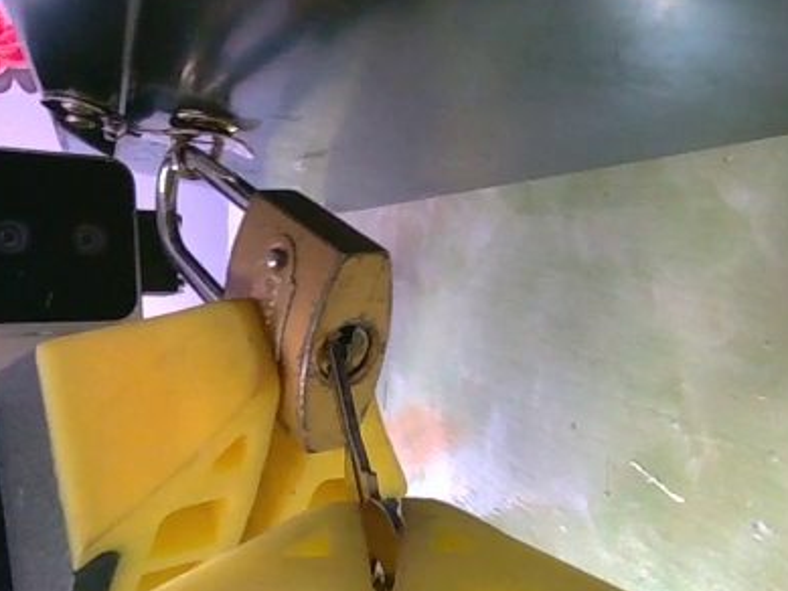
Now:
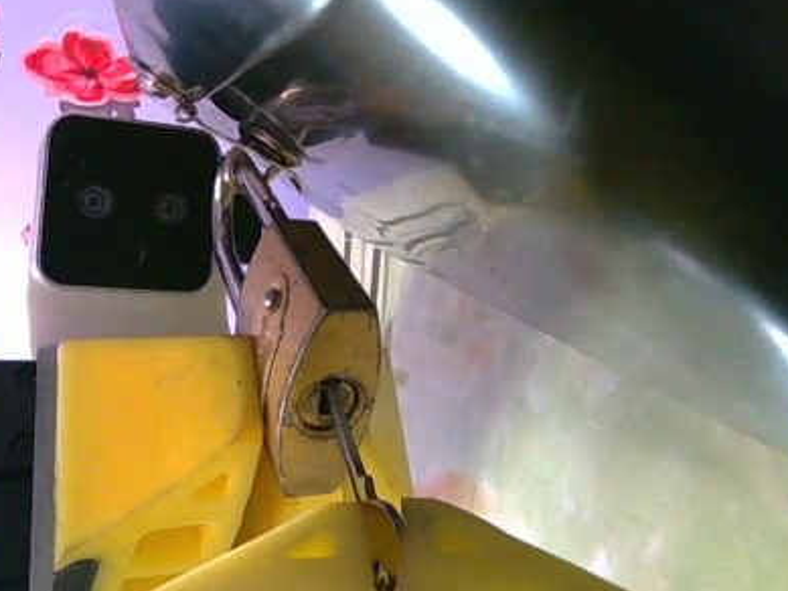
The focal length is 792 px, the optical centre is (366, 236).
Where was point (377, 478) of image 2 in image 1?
moved
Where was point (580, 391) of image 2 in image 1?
[461, 252]
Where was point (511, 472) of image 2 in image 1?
[414, 355]
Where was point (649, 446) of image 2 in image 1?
[523, 286]
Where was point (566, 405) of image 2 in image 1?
[451, 271]
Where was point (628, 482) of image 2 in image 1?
[510, 330]
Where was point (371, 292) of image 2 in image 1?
hidden
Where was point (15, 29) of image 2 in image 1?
out of view
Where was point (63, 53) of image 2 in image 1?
out of view
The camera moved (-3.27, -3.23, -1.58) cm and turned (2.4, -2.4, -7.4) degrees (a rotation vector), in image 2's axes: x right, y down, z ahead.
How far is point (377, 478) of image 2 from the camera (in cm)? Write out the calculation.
Same point in image 1: it moved, so can't triangulate
Depth by eye ≈ 11.6 cm
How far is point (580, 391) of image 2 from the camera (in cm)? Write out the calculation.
Same point in image 1: (461, 252)
Lens distortion: small
With the camera's turn undone = (461, 252) rotated by (-2.4, 2.4, 7.4) degrees = (490, 300)
Disparity in y = 300 - 391 = -91 px
Pixels from centre = 300 - 236 = 64 px
Depth = (focal length * move down - pixels from centre * move ahead) / disparity = (792 * (-3.23) - 64 * (-1.58)) / (-91) = (-2558.16 - (-101.12)) / (-91) = -2457.04 / (-91) = 27.0 cm
